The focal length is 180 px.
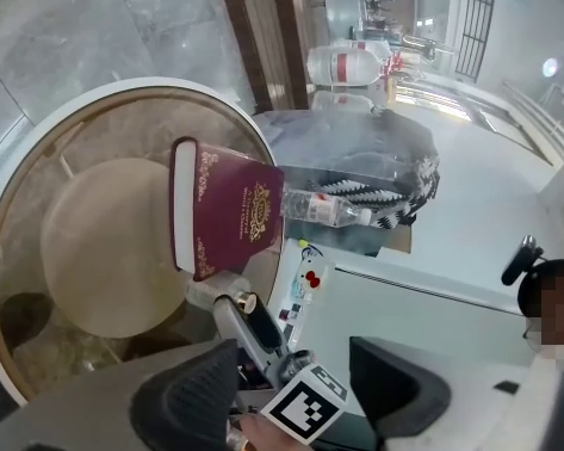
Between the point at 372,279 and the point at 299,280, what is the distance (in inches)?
19.60

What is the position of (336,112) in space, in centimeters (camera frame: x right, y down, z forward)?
(27.2, -58.7, 83.8)

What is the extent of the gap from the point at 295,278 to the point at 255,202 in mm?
824

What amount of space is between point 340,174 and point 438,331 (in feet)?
3.715

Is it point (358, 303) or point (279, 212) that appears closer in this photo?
point (279, 212)

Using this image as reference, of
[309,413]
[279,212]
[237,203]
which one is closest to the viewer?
[309,413]

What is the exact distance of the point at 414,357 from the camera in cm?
4.7

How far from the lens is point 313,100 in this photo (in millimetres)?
1253

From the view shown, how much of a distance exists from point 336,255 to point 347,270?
18.5cm

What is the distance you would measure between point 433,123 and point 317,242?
230.5cm

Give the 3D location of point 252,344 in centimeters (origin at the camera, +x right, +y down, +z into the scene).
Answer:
(-3.4, 12.8, 16.8)

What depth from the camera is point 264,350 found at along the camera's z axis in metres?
0.179

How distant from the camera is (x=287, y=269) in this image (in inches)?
39.68

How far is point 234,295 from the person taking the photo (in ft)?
0.686

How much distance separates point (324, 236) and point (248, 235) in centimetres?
68.4

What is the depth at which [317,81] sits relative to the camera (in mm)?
1158

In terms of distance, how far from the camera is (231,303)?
0.188 m

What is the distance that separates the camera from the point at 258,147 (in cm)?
36.4

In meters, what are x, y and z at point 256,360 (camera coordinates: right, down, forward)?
(-0.028, 0.142, 0.157)

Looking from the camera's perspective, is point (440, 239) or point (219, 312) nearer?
point (219, 312)

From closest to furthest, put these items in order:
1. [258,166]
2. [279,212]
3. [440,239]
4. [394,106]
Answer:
[258,166]
[279,212]
[440,239]
[394,106]

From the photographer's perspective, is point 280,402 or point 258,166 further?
point 258,166

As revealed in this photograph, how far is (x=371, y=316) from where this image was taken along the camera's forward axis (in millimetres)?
926
